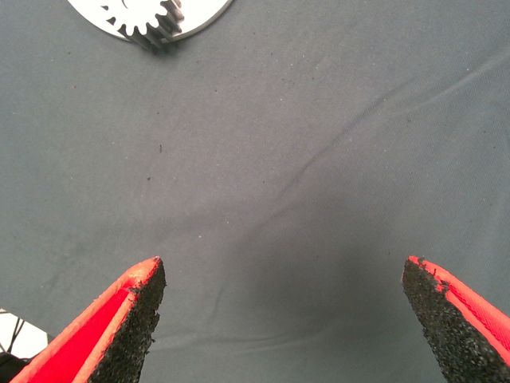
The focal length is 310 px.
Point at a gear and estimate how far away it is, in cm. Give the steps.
Location: (147, 23)
Endpoints: (112, 25), (178, 25)
Size in pixels = 178 - 112 = 66 px
True size ≈ 3.9 cm
Distance = focal length * true size / size in pixels = 310 * 3.9 / 66 = 18.3 cm
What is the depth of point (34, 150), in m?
0.221
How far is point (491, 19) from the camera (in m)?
0.192
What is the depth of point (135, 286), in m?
0.077
